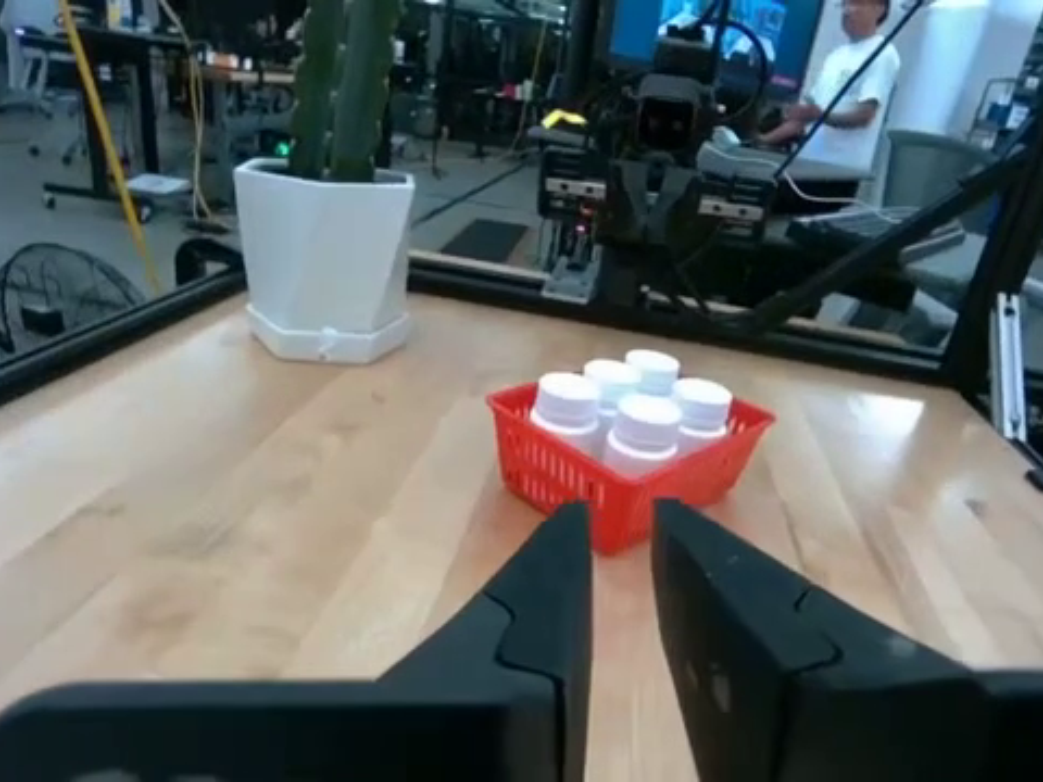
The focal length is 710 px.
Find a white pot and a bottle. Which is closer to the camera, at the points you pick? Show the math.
White pot: pixel (320, 226), depth: about 50.8 cm
Bottle: pixel (639, 446), depth: about 38.1 cm
Compare the depths: 38.1 < 50.8
Closer to the camera: bottle
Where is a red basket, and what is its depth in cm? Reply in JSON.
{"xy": [553, 474], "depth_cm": 38.5}
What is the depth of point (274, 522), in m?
0.37
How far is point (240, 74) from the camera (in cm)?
446.9
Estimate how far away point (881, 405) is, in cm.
65.3
